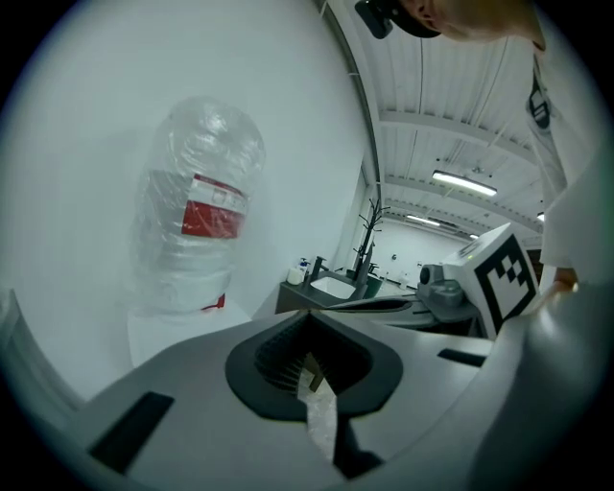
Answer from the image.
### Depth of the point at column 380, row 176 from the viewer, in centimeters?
271 cm

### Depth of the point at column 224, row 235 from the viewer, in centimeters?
27 cm

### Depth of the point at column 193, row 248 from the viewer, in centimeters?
21 cm

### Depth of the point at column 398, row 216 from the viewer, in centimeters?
428 cm

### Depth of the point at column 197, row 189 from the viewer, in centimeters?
19 cm

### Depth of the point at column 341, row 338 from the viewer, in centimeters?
7 cm

